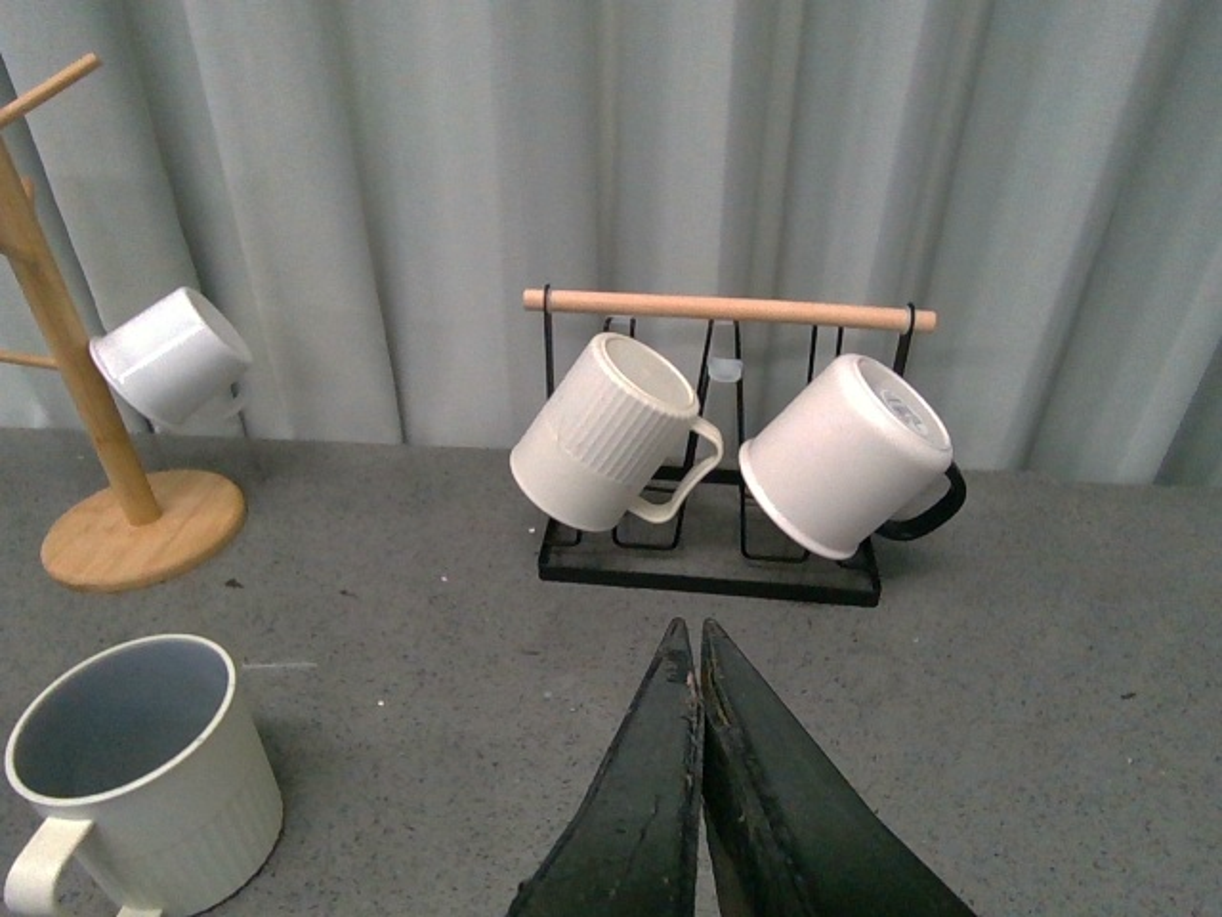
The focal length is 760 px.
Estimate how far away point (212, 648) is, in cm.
32.5
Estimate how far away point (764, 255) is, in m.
0.587
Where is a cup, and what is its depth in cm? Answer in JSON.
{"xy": [621, 411], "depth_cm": 42.3}
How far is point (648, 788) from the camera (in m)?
0.069
